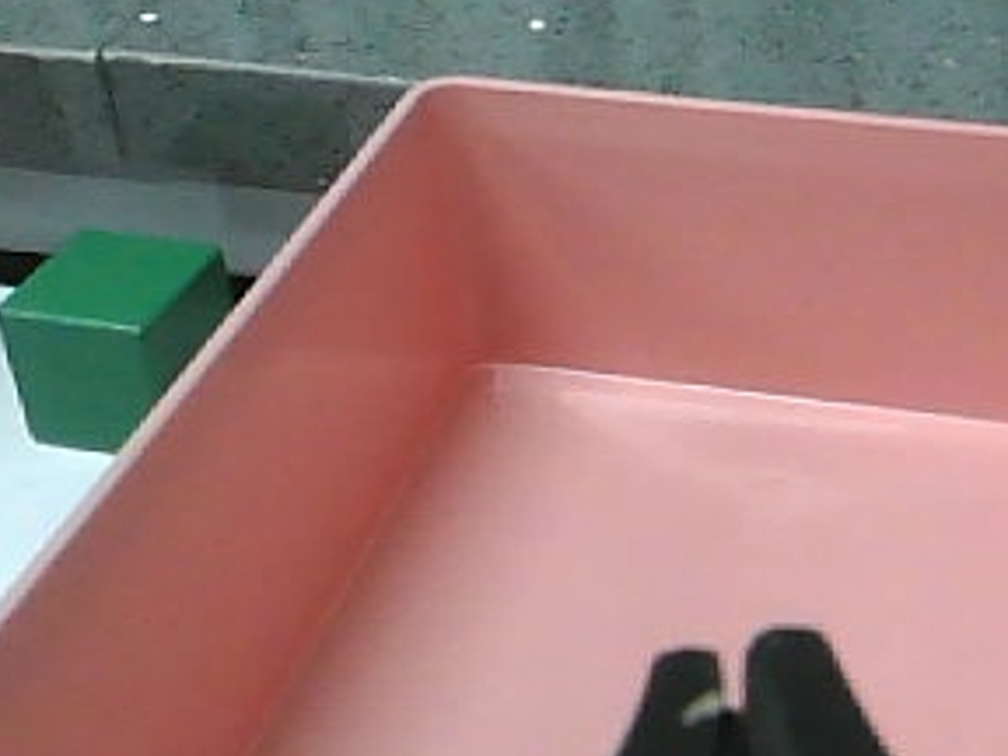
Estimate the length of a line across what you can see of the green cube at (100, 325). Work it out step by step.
Actual size ≈ 6.9 cm
Endpoints: (25, 421), (169, 240)
Apparent size = √((169 − 25)² + (421 − 240)²) = 231 px
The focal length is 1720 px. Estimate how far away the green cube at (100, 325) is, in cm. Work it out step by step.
Distance = focal length × actual size / apparent size = 1720 × 6.9 / 231 = 51.4 cm
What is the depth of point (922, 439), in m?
0.534
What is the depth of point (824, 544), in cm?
49.3
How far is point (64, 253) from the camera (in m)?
0.530
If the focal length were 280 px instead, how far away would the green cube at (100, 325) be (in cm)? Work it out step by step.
Distance = focal length × actual size / apparent size = 280 × 6.9 / 231 = 8.4 cm
